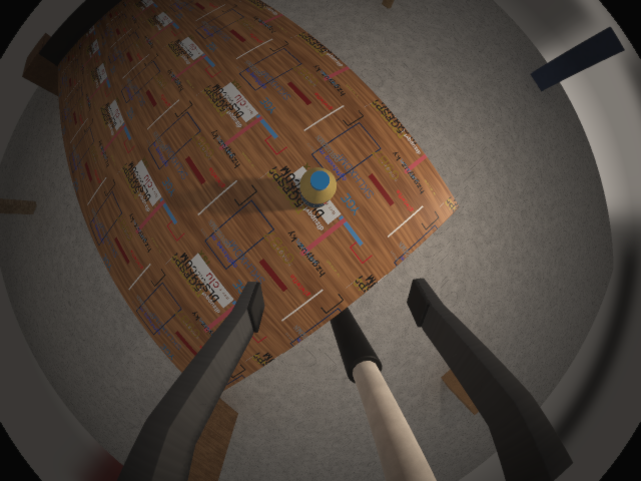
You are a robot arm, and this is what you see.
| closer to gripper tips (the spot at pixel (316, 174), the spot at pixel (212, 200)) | The spot at pixel (316, 174) |
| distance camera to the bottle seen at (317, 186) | 0.346 m |
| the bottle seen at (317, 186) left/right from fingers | 0.010 m to the left |
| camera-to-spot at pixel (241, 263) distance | 0.477 m |
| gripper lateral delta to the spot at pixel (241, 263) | 0.176 m to the left |
